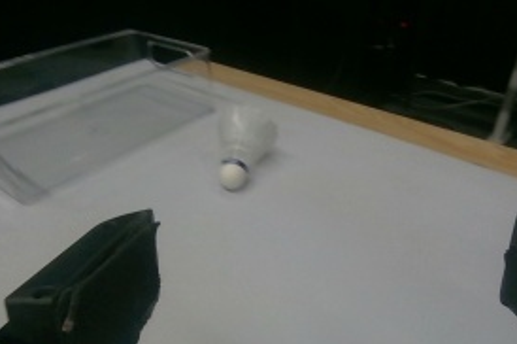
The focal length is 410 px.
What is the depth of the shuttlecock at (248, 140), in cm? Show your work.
Actual size ≈ 7.2 cm
Edge pixels: (248, 106), (248, 178)
Apparent size = 178 - 106 = 72 px
Depth = focal length × actual size / apparent size = 410 × 7.2 / 72 = 41.0 cm
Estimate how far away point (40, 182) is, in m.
0.388
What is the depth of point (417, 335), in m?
0.263
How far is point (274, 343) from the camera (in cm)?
26.0
